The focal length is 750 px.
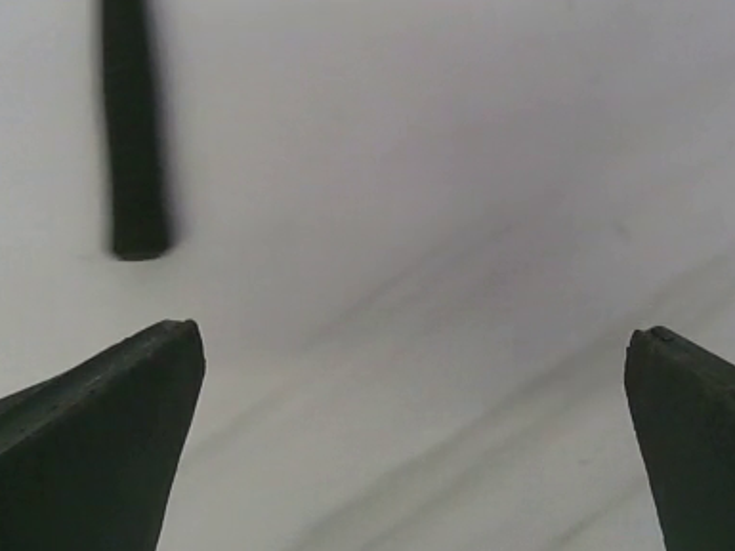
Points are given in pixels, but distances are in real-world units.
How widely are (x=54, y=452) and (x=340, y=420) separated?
0.148 meters

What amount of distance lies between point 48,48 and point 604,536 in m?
0.257

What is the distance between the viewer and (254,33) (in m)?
0.280

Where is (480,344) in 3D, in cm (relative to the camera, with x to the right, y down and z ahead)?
(3.7, 2.2, 24.1)

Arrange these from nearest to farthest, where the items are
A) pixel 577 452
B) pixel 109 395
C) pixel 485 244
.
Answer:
pixel 109 395 < pixel 577 452 < pixel 485 244

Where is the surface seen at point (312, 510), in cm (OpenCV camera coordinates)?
(-1.6, 7.1, 23.2)

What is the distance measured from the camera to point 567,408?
0.232m

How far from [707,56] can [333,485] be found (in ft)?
0.654

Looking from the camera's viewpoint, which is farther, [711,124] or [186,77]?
[186,77]

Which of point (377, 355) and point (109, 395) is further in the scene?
point (377, 355)

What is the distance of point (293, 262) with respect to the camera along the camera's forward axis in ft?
0.831

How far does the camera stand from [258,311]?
25.0cm

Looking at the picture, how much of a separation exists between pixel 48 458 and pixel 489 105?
20.6 cm

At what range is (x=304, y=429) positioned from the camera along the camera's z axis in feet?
0.782

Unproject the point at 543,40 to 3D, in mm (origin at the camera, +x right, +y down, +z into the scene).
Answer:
(65, -86, 269)

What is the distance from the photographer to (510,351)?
0.784 feet

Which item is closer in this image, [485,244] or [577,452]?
[577,452]

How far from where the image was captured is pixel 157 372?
0.130 m

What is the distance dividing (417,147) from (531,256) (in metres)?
0.055

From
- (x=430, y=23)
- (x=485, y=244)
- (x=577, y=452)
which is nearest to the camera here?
(x=577, y=452)

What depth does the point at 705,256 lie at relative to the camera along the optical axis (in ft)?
0.793

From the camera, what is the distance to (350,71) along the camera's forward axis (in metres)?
0.272

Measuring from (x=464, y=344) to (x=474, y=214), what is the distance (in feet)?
0.147
